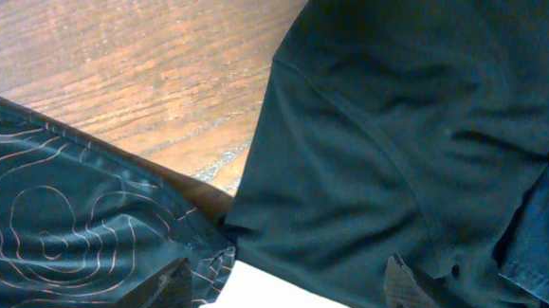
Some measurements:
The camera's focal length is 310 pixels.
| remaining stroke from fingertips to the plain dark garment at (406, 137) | 13.3 cm |
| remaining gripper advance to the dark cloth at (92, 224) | 13.9 cm |
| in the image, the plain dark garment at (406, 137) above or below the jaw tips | above |
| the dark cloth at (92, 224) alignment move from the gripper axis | 16.2 cm left / 7.6 cm down |
